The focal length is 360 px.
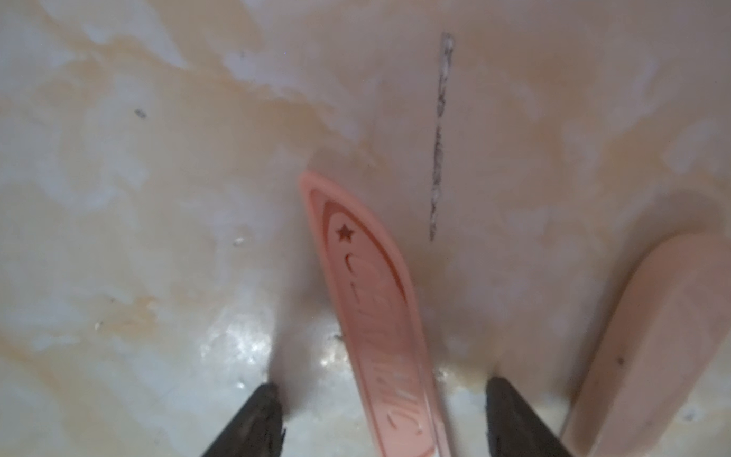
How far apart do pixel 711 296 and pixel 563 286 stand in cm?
3.3

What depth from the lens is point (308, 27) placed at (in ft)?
0.237

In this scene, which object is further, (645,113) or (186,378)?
(186,378)

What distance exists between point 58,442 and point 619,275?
16.0 centimetres

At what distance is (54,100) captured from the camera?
3.10 inches

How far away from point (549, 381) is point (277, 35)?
0.104 m

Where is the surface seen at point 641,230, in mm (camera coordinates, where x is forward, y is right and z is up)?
(82, 65, 0)

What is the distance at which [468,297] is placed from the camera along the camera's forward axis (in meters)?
0.089

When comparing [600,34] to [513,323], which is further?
[513,323]

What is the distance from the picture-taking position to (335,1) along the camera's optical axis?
7.1 cm

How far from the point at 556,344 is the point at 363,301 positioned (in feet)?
0.169

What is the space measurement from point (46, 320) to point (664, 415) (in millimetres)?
162

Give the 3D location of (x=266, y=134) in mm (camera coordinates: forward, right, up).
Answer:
(79, -22, 20)

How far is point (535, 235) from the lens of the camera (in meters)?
0.084

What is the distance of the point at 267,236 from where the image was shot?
8.6 cm

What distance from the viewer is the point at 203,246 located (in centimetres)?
8.8

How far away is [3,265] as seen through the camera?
0.301 feet

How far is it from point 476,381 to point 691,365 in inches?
2.04

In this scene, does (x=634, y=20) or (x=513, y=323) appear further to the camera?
(x=513, y=323)

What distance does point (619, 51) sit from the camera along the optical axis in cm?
7.1

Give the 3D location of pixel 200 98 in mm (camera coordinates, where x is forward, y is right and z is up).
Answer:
(77, -36, 27)
